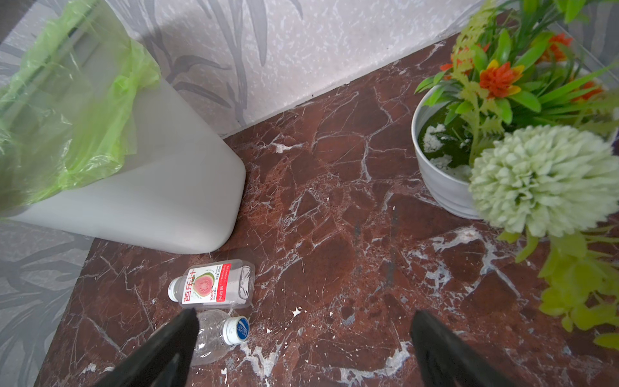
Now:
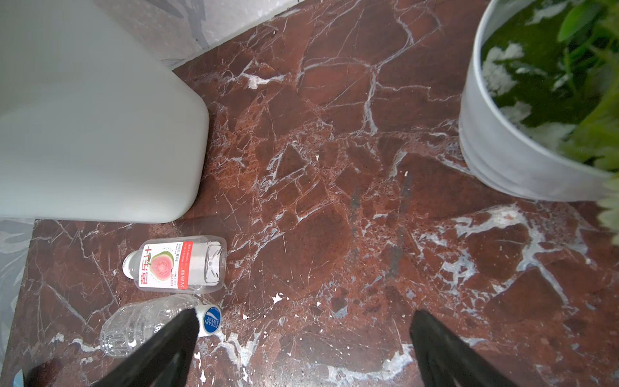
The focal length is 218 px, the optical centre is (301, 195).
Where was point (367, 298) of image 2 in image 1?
[370, 305]
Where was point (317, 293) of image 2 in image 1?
[330, 304]
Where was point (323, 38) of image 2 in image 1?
[331, 119]
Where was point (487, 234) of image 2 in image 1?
[456, 248]
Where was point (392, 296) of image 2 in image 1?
[390, 302]
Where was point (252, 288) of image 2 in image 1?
[275, 304]
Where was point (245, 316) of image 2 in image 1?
[268, 330]
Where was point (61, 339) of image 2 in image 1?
[93, 369]
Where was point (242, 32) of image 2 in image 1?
[272, 116]
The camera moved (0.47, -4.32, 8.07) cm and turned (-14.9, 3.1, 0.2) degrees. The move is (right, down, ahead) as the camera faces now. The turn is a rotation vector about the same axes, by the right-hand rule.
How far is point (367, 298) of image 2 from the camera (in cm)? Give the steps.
Match in image 1: (370, 305)
Lens distortion: small, but non-square pixels can throw off triangulation
Depth ≈ 21.8 cm
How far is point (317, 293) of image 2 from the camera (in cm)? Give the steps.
Match in image 1: (330, 304)
Lens distortion: small
Corrected for the turn = (330, 304) rotated by (14.9, -3.1, -0.2) degrees = (316, 240)
Parallax in y = 240 − 293 = -53 px
Pixels from centre = 240 − 195 = 45 px
Depth = (focal length × move down − pixels from centre × move ahead) ÷ parallax = (218 × (-4.32) − 45 × 8.07) ÷ (-53) = (-941.76 − 363.15) ÷ (-53) = -1304.91 ÷ (-53) = 24.6 cm
